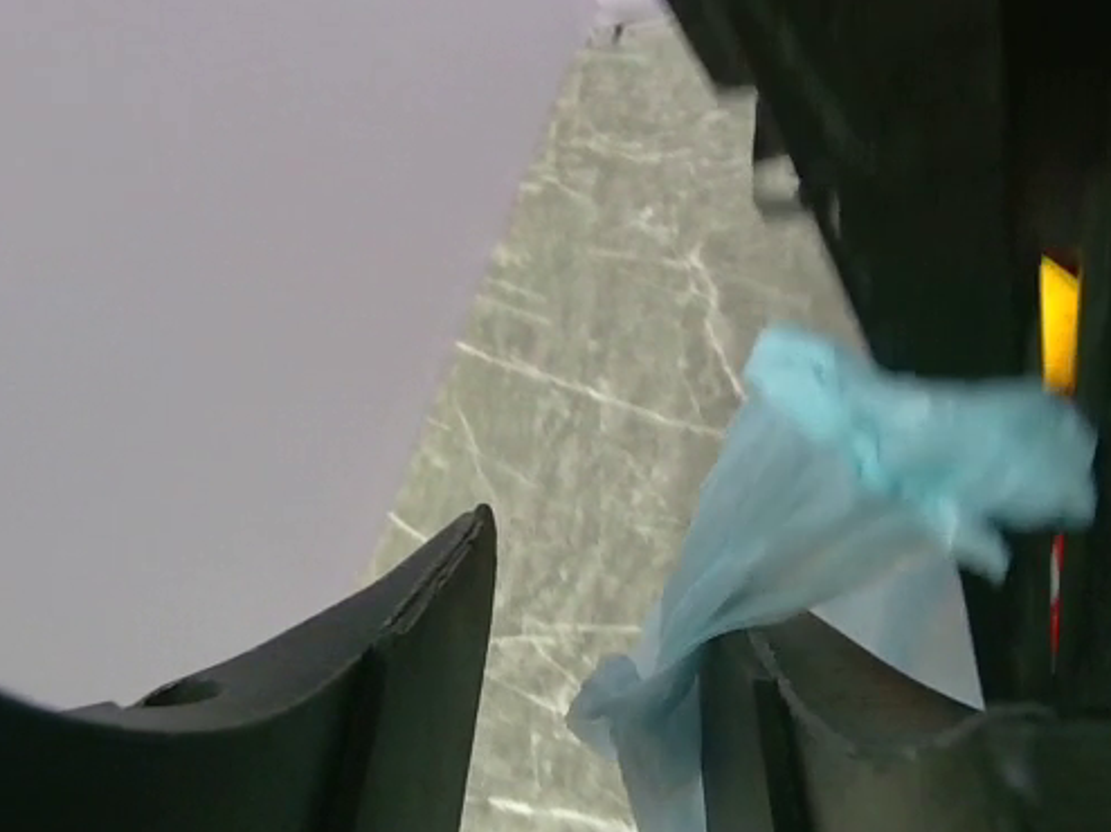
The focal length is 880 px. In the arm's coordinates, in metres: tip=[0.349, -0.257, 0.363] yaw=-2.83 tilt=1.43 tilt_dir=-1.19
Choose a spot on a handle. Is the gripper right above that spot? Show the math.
Handle: pixel (875, 453)
Going straight down, the gripper lands at: (948, 805)
Offset right in the picture ~ 0.056 m, ignoring height (the point only appears left of the landing spot because of the viewpoint)
Offset up in the picture ~ -0.020 m, ignoring height (the point only appears above the landing spot because of the viewpoint)
Picture right, in the arm's axes = (cos(yaw), sin(yaw)) = (cos(-2.83), sin(-2.83)) = (-0.952, -0.307)
Picture up, in the arm's axes = (-sin(yaw), cos(yaw)) = (0.307, -0.952)
Move = offset right * picture right + offset up * picture up = 0.056 * (-0.952, -0.307) + (-0.020) * (0.307, -0.952) = (-0.059, 0.002) m
Target = tip + move = (0.349, -0.257) + (-0.059, 0.002) = (0.290, -0.255) m
Length of the move = sqrt((-0.059)**2 + 0.002**2) = 0.059 m
Lined up (within 0.02 m)? 0.059 >= 0.02, so no
